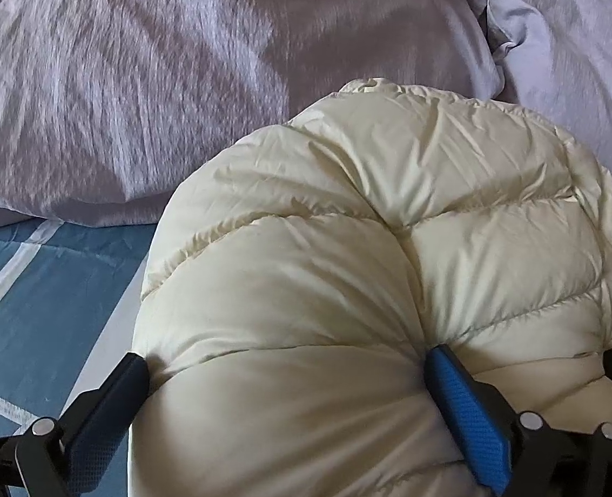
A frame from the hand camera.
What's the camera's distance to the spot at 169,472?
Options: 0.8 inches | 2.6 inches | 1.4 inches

2.6 inches

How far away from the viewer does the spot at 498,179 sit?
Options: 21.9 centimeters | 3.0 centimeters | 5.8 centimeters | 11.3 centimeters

11.3 centimeters

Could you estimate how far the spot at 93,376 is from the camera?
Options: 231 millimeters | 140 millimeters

140 millimeters

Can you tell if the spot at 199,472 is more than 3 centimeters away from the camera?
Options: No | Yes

Yes

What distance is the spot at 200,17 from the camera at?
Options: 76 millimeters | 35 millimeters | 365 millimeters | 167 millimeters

167 millimeters

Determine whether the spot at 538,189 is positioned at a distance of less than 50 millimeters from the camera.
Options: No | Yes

No

